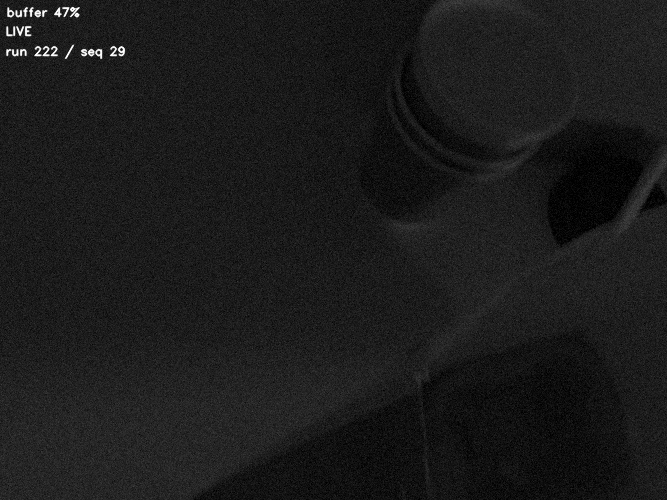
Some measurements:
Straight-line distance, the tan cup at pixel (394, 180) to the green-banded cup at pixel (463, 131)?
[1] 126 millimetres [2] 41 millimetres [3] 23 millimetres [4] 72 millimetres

4

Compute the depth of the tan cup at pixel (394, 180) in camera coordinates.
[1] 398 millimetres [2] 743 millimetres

1

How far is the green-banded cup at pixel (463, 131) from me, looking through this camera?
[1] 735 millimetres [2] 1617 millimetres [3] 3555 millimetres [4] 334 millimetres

4

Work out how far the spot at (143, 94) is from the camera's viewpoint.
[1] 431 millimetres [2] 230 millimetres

1

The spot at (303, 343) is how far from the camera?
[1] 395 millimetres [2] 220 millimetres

1

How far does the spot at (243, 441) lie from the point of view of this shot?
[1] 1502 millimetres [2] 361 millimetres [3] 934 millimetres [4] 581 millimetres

2

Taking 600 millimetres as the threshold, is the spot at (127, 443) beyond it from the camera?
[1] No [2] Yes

1

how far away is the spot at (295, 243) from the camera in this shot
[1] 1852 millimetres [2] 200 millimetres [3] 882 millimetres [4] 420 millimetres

4

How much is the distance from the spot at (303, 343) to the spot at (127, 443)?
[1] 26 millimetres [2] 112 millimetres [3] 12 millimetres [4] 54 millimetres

2

